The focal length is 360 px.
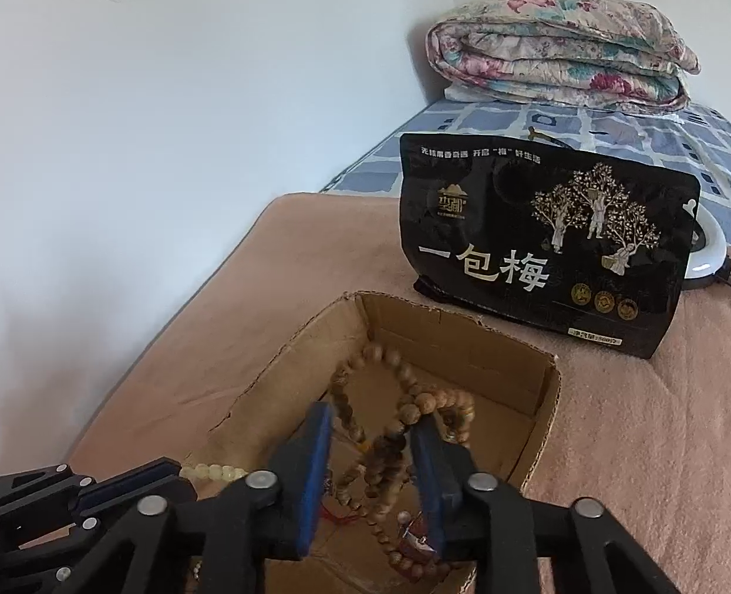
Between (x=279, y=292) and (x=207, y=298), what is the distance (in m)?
0.11

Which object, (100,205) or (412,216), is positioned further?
(100,205)

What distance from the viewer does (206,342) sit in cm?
37.0

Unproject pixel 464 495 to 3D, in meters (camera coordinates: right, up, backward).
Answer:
(0.023, -0.046, -0.073)

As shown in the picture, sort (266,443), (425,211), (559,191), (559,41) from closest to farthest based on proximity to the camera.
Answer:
(559,191) → (266,443) → (425,211) → (559,41)

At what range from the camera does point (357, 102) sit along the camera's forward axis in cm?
68.4

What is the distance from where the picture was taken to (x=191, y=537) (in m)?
0.06

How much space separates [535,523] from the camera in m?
0.06

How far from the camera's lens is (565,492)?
7.06 inches

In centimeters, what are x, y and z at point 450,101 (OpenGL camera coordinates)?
(24.3, 56.9, -92.1)

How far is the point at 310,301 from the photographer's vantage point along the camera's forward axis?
376 mm

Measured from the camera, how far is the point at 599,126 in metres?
0.62

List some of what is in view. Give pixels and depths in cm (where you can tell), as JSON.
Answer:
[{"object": "wooden bead string", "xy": [391, 427]}, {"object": "box", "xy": [544, 421], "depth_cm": 16.9}]

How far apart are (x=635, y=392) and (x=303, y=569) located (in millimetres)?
266

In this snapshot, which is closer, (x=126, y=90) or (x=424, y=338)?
(x=424, y=338)

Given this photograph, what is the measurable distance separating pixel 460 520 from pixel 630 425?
0.21 m

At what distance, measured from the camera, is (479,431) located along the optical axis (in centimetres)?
22.6

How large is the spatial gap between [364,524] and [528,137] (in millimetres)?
702
